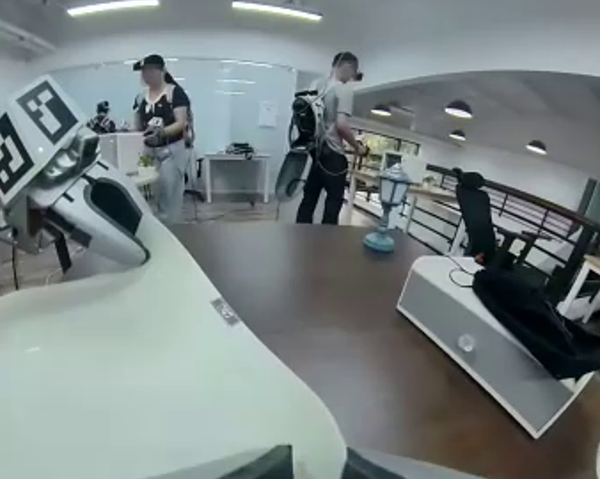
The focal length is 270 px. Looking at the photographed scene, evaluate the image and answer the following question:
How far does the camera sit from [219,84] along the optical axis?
4.533 m

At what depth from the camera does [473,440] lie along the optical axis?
166mm

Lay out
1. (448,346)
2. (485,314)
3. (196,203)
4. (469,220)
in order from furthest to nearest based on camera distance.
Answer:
(196,203), (469,220), (448,346), (485,314)

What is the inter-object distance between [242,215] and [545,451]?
3744 mm

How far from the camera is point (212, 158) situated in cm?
427.5

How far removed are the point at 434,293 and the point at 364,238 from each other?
12.98 inches

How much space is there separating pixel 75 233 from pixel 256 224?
49.8 cm

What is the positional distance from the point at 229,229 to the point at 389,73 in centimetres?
456.7

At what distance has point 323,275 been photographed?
1.489 ft

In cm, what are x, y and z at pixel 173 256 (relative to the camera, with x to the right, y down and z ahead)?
(-13.2, 1.3, 26.7)

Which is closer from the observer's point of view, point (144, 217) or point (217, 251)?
point (144, 217)

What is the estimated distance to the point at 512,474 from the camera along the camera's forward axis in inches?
5.08

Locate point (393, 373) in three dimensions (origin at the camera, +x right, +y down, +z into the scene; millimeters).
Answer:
(100, 138, 246)

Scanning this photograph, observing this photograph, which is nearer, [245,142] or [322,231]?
[322,231]

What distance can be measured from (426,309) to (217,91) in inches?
207.77

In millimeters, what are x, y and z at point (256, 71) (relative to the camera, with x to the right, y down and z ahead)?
(-758, -2983, 4606)

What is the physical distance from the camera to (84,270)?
15.62 inches

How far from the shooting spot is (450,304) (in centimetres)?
28.5

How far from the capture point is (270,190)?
483.0 cm

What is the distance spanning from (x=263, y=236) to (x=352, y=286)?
0.873 feet

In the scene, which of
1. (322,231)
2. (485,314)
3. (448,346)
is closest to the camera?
(485,314)

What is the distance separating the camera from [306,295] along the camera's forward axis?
0.384 metres

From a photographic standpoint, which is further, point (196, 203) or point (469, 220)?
point (196, 203)
